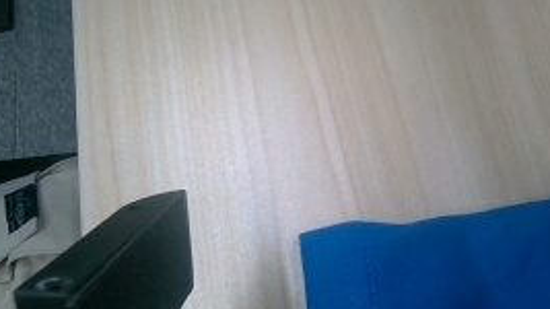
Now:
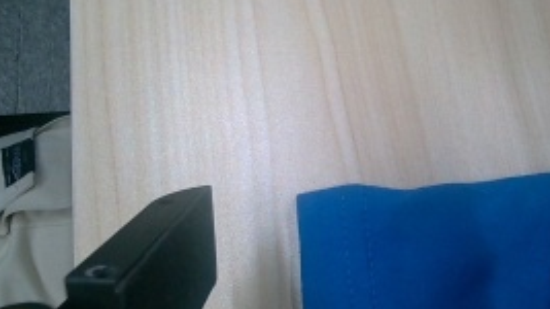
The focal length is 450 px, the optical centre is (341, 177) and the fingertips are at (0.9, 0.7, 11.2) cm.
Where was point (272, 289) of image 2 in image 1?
out of view
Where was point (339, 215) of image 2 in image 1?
[341, 252]
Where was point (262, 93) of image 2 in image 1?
[261, 137]
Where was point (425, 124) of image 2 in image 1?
[418, 158]
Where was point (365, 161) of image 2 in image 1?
[363, 198]
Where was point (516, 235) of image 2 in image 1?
[513, 262]
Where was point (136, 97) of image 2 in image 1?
[141, 147]
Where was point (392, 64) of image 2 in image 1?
[384, 104]
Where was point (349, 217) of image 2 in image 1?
[350, 253]
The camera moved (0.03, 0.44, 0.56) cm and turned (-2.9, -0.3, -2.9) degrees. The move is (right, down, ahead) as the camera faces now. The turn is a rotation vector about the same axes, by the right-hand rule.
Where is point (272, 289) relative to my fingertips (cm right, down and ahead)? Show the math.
In image 1: out of view, so can't triangulate
Estimated depth ≈ 12.4 cm
Right of the camera = (x - centre x) · depth / focal length = (272 - 341) · 12.4 / 450 = -1.9 cm
Down from the camera = (y - centre y) · depth / focal length = (289 - 177) · 12.4 / 450 = 3.1 cm
Offset = (right, down, depth) - fingertips = (-1.9, 3.1, 12.4) - (0.9, 0.7, 11.2) = (-2.8, 2.4, 1.2) cm
If I closed now, would that point be between the fingertips? no
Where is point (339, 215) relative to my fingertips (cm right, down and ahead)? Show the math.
In image 1: (341, 252)
Lens distortion: small
Corrected for the turn = (341, 252) rotated by (2.9, 0.3, 2.9) degrees = (340, 229)
Shift in y = 229 - 215 = 14 px
Pixels from centre = 229 - 177 = 52 px
Depth = (focal length · move down - pixels from centre · move ahead) / shift = (450 · 0.44 - 52 · 0.56) / 14 = (198 - 29.12) / 14 = 168.88 / 14 = 12.1 cm
Right of the camera = (x - centre x) · depth / focal length = (339 - 341) · 12.1 / 450 = -0.1 cm
Down from the camera = (y - centre y) · depth / focal length = (215 - 177) · 12.1 / 450 = 1.0 cm
Offset = (right, down, depth) - fingertips = (-0.1, 1.0, 12.1) - (0.9, 0.7, 11.2) = (-1.0, 0.3, 0.9) cm
If I closed now, would that point be between the fingertips? maybe
